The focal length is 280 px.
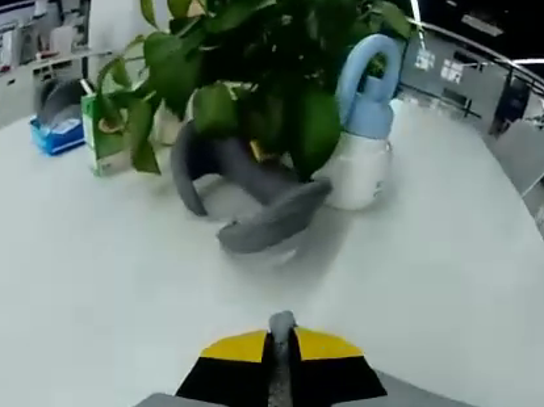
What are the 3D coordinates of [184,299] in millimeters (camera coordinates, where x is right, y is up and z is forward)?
(-70, -76, 205)

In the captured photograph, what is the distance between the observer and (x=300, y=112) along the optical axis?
233 mm

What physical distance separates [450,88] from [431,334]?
5.856 metres

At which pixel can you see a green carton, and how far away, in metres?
(107, 128), 0.298 metres

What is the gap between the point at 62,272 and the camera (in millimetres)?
195

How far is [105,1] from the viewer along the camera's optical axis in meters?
2.096

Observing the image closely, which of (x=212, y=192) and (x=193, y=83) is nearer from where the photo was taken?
(x=193, y=83)

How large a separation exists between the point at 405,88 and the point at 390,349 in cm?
590.2

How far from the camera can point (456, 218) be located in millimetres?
364

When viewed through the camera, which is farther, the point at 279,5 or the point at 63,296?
the point at 279,5

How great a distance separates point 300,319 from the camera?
20.5 cm

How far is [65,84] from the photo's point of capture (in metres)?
0.318

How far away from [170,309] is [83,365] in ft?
0.282

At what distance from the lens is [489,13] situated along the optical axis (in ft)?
9.688

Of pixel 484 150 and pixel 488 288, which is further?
pixel 484 150

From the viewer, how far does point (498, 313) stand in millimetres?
214

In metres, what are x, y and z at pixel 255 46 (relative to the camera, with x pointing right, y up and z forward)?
(-0.017, 0.143, 0.226)

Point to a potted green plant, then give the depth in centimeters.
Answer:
(245, 55), 23.3 centimeters

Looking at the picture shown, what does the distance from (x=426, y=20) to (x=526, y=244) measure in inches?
220.13
